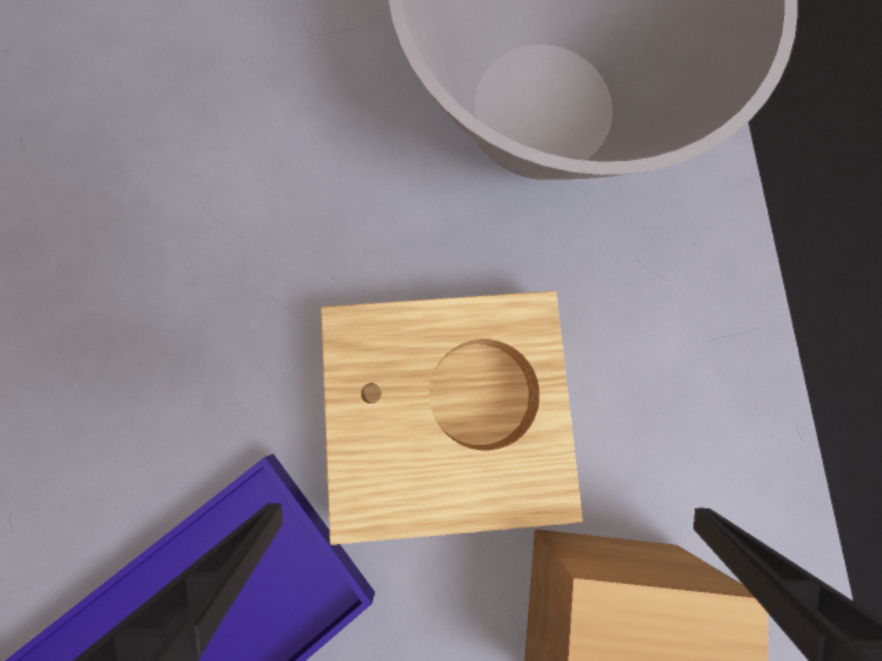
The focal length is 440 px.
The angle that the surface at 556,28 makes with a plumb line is 27°.
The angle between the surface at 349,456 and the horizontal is 0°.
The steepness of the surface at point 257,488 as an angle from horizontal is 0°.
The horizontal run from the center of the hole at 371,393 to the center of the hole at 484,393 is 0.043 m.
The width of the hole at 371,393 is 0.008 m.
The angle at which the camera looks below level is 82°.
